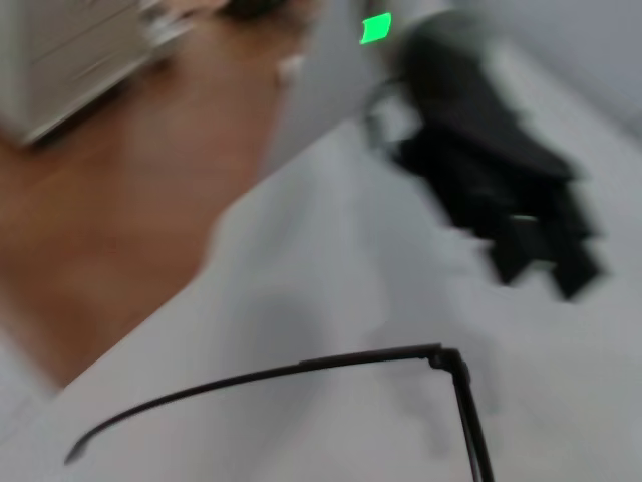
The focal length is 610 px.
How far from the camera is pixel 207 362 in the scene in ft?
1.055
